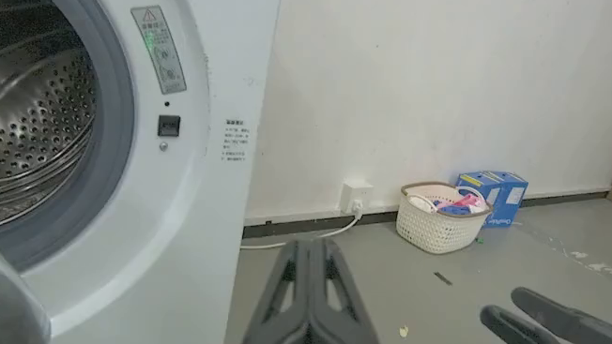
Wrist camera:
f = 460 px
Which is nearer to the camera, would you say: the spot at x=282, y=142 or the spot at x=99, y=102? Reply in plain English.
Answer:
Between the spot at x=282, y=142 and the spot at x=99, y=102, the lens is nearest to the spot at x=99, y=102.
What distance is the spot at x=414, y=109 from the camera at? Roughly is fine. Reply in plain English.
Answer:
Along the camera's viewing axis, the spot at x=414, y=109 is 138 cm out.
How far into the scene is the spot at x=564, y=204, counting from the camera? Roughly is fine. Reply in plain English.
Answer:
From the viewpoint of this photo, the spot at x=564, y=204 is 206 cm away.
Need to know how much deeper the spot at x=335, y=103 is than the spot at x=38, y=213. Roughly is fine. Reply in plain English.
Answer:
The additional distance from the camera to the spot at x=335, y=103, beyond the spot at x=38, y=213, is 76 cm.
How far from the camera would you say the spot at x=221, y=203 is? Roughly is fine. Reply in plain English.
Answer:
Seen from the camera, the spot at x=221, y=203 lies at a depth of 52 cm.
